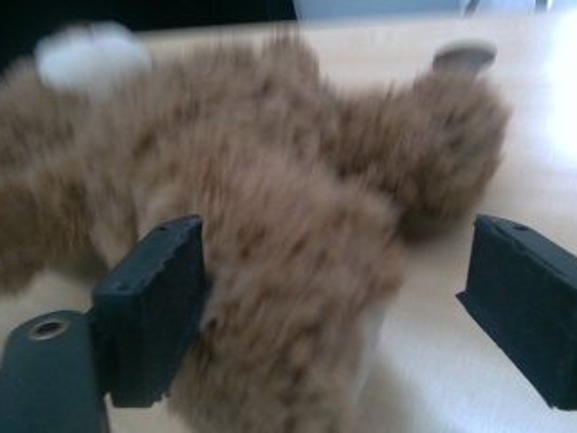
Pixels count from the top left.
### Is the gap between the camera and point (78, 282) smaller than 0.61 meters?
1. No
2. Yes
2.

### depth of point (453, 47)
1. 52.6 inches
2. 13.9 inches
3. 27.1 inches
2.

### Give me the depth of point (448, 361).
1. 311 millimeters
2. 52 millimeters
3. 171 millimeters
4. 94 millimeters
3.

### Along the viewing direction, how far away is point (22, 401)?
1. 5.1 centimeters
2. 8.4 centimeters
1.

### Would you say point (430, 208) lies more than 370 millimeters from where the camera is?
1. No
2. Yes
1.

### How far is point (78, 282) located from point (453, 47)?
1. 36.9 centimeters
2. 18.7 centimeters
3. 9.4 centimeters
1.

